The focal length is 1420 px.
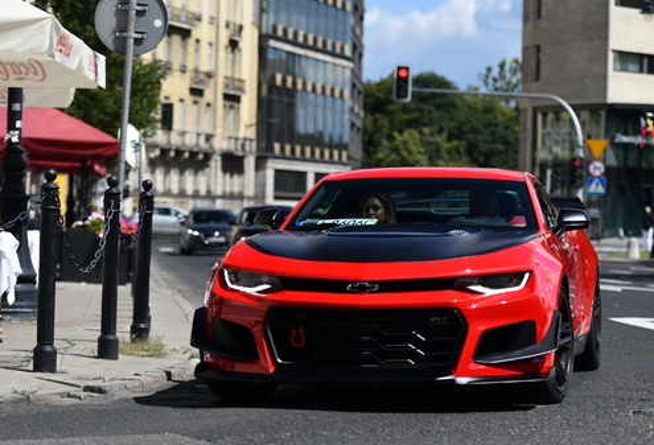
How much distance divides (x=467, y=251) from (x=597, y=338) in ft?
10.8

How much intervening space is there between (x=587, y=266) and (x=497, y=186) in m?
1.49

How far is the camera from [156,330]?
45.2 ft

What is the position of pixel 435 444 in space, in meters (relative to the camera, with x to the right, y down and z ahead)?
(0.51, 1.04, 6.64)

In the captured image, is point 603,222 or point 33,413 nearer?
point 33,413

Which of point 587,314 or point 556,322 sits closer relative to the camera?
point 556,322

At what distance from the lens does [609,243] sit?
65.4 metres

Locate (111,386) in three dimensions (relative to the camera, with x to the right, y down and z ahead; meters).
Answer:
(-1.34, 1.02, 8.87)

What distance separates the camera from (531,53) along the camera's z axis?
7512 cm

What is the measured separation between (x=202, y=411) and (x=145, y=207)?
4.15 metres

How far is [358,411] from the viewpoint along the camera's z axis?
25.6 feet

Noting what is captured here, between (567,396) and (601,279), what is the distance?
19271 mm

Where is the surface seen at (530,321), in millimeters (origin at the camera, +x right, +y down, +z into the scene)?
(1096, 534, 7639)

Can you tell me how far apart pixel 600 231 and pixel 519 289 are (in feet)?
207

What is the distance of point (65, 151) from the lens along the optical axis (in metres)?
20.4

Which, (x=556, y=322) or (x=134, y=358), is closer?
(x=556, y=322)

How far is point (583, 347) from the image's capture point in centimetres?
984

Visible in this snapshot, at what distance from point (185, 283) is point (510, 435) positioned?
19511 millimetres

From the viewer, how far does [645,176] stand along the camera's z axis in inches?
2905

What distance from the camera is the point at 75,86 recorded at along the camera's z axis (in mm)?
12749

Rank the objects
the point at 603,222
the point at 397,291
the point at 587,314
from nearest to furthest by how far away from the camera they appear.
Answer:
the point at 397,291
the point at 587,314
the point at 603,222

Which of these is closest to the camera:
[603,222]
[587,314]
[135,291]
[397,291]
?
[397,291]

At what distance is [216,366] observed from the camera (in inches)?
317
